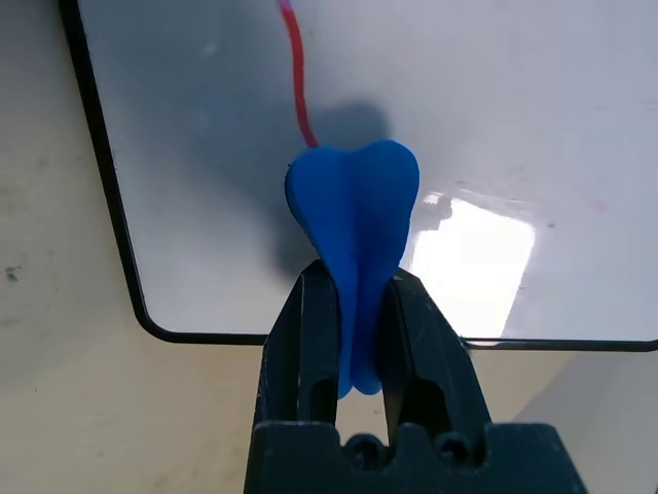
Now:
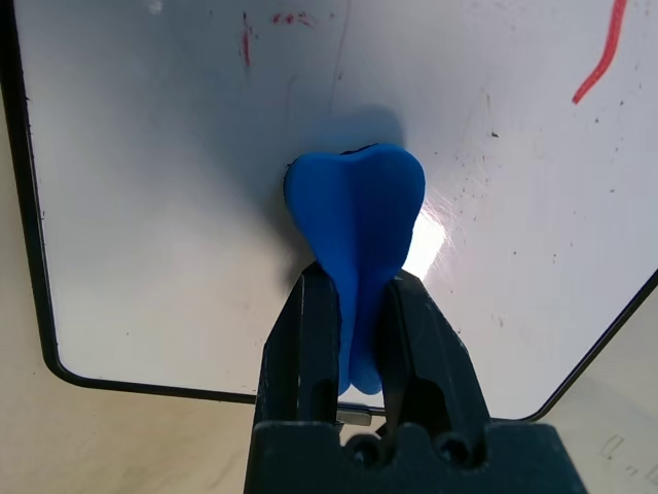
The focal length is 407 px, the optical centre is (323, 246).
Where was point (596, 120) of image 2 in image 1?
out of view
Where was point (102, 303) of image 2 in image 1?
[181, 238]
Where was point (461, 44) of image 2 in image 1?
out of view
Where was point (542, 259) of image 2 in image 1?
[656, 117]
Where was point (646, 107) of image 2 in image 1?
out of view
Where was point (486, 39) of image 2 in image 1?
out of view
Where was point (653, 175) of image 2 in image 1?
out of view
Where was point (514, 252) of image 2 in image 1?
[617, 113]
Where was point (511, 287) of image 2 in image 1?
[623, 162]
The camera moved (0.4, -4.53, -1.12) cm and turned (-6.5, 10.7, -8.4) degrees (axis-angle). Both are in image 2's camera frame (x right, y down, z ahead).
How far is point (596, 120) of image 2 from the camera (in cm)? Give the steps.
Same point in image 1: out of view, so can't triangulate
Estimated depth ≈ 11.9 cm
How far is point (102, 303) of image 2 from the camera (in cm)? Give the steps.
Same point in image 1: (181, 238)
Lens distortion: small
Corrected for the turn = (181, 238) rotated by (6.5, -10.7, 8.4) degrees = (93, 160)
Shift in y = 160 - 303 = -143 px
Pixels from centre = 160 - 246 = -86 px
Depth = (focal length · move down - pixels from centre · move ahead) / shift = (407 · (-4.53) - (-86) · (-1.12)) / (-143) = (-1843.71 - 96.32) / (-143) = -1940.03 / (-143) = 13.6 cm
